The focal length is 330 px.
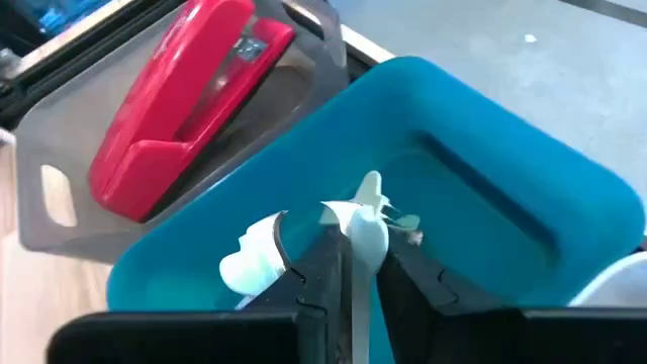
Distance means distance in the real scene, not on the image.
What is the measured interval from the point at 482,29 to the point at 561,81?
0.439 m

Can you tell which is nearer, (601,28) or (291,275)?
(291,275)

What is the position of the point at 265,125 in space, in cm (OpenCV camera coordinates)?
(-5.2, -4.5, 26.5)

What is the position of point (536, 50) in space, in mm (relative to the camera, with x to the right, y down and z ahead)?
(843, -537, 1321)

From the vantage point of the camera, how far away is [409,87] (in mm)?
174

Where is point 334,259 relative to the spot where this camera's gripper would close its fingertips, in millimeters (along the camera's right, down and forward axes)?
(-9, 0, -30)

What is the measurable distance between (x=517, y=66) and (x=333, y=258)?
59.90 inches

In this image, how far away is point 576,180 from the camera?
0.120 meters

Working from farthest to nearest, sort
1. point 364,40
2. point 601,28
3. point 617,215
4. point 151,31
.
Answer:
point 601,28, point 151,31, point 364,40, point 617,215

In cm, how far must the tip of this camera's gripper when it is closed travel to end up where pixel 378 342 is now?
8.0

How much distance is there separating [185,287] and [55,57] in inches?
16.67

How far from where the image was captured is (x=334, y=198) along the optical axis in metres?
0.202

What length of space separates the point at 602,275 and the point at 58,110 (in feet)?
1.658

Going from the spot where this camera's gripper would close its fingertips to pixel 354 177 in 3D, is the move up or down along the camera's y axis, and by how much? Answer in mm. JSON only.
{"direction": "up", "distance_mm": 21}

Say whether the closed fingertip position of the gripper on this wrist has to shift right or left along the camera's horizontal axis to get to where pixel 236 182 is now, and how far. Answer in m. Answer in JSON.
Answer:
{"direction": "left", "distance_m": 0.057}

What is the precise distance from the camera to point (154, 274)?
0.532ft

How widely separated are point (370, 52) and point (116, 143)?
192 millimetres

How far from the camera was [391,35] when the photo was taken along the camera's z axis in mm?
1626

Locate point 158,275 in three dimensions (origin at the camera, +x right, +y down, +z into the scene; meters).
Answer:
(-0.087, 0.048, 0.164)

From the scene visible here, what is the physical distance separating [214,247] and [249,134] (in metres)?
0.114

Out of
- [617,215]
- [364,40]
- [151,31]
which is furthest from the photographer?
[151,31]

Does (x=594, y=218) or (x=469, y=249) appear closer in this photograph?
(x=594, y=218)

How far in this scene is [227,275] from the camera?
124 mm

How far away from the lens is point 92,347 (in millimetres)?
36

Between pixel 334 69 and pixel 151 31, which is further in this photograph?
pixel 151 31

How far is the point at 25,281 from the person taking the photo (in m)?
0.258

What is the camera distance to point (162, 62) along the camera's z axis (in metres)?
0.202
